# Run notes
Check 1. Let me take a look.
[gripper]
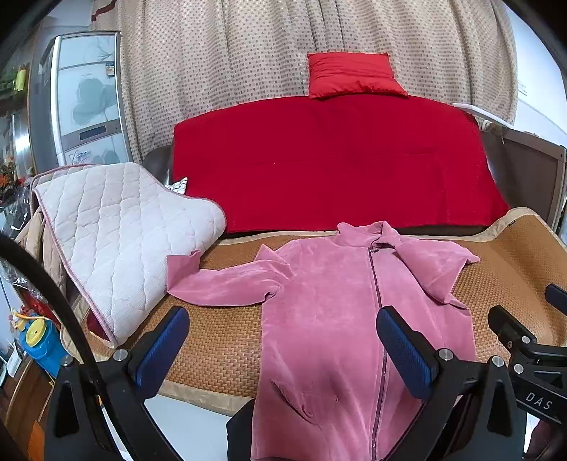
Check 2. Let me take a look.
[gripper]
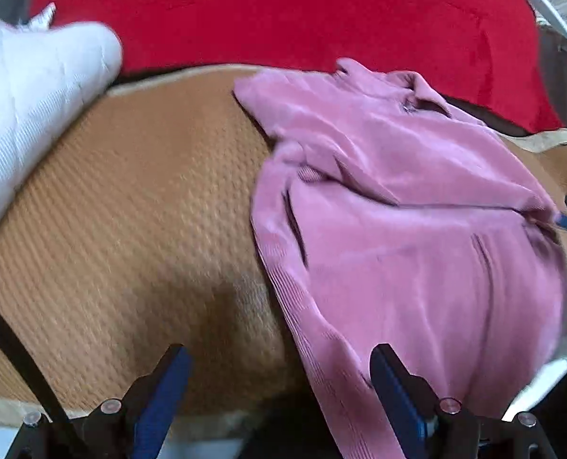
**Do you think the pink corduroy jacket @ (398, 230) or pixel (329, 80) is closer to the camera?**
pink corduroy jacket @ (398, 230)

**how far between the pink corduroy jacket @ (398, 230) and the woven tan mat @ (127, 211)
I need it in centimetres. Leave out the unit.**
23.6

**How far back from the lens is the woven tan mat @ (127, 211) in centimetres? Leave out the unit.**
23.7

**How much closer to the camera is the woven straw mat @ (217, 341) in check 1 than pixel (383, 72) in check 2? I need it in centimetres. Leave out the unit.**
10.6

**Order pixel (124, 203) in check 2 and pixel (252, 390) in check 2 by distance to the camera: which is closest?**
pixel (252, 390) in check 2

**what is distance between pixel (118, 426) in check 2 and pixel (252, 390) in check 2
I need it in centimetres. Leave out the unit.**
13.9

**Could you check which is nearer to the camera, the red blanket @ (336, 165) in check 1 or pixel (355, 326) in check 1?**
pixel (355, 326) in check 1

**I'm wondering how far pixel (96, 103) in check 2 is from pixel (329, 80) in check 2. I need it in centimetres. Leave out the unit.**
37.3

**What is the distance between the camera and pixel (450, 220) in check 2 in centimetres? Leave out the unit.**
24.4

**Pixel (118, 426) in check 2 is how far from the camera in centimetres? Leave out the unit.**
5.7

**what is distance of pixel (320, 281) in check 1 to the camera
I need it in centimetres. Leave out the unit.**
44.8

